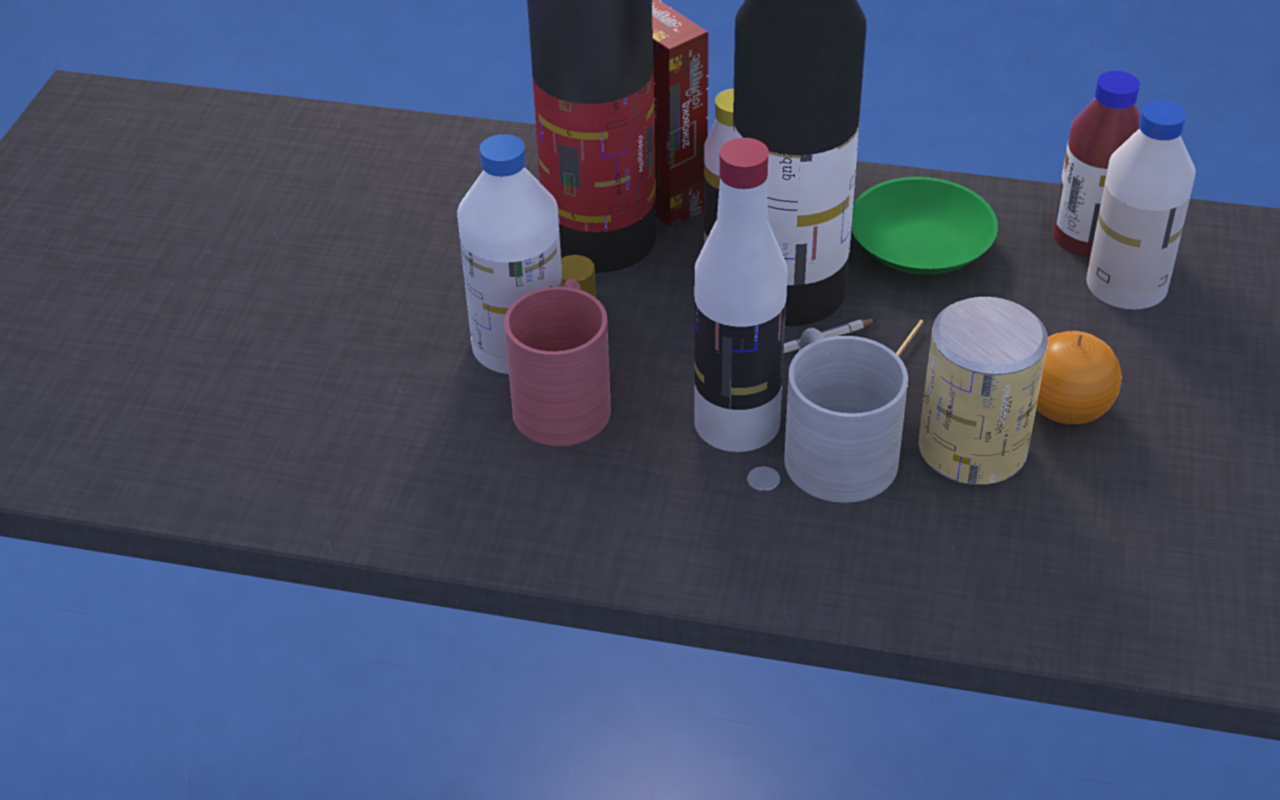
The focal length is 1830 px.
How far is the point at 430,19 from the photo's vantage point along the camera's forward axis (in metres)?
2.794

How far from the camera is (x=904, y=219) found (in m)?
1.433

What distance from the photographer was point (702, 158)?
1.417 meters

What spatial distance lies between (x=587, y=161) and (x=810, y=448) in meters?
0.284

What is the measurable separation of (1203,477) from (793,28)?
408 mm

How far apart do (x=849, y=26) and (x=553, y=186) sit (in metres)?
0.272

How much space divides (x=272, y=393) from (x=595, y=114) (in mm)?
305

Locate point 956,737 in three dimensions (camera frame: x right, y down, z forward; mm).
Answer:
(315, 336, 1821)

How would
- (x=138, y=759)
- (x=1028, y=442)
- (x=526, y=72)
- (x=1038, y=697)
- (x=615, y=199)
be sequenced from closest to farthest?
(x=1038, y=697) < (x=1028, y=442) < (x=615, y=199) < (x=138, y=759) < (x=526, y=72)

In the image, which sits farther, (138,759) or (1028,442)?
(138,759)

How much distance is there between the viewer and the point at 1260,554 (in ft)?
3.884

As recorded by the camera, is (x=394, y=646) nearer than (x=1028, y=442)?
No

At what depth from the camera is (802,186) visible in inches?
49.74

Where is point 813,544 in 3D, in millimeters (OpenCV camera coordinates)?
(113, 94, 1197)

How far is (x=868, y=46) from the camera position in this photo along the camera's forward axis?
8.918 ft

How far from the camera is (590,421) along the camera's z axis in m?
1.261

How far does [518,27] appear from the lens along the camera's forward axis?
2.773m

